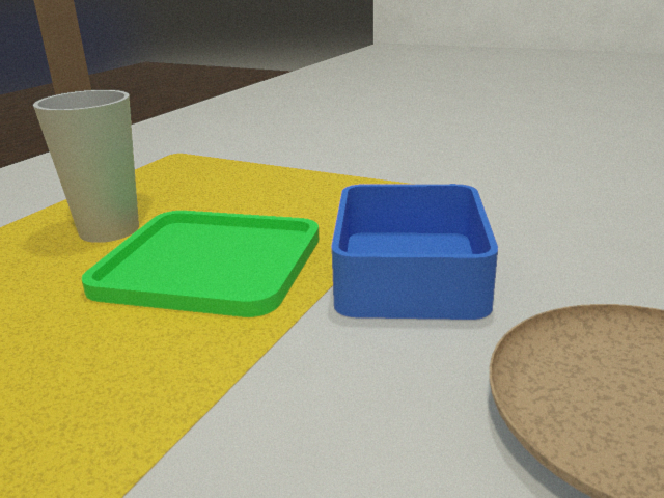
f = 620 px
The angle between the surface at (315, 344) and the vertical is 90°.
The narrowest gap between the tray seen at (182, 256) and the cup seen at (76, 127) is 1.4 cm.
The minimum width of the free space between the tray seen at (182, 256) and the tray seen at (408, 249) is 1.9 cm.
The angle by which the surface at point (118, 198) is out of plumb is 5°.
